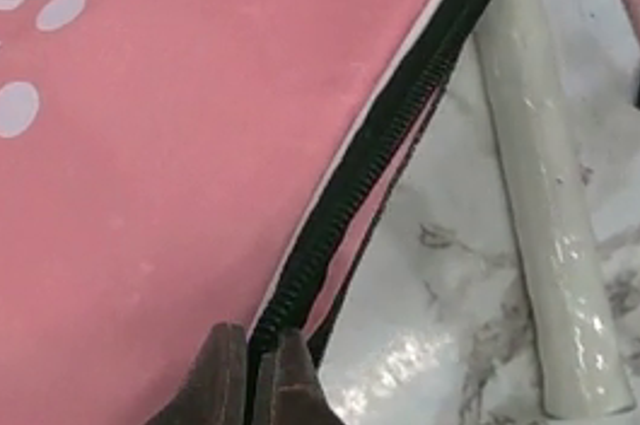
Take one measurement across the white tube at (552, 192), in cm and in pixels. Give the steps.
Actual span ≈ 2.8 cm
Edges: (510, 202), (583, 186)
Span in the image = √((583 - 510)² + (202 - 186)²) = 75 px
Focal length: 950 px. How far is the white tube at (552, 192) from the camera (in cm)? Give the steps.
Distance from the camera = focal length × actual span / span in the image = 950 × 2.8 / 75 = 35.5 cm
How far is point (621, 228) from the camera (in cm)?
36.4
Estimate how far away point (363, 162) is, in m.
0.169
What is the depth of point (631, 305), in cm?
36.1
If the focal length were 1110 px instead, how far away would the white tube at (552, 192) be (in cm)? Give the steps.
Distance from the camera = focal length × actual span / span in the image = 1110 × 2.8 / 75 = 41.4 cm
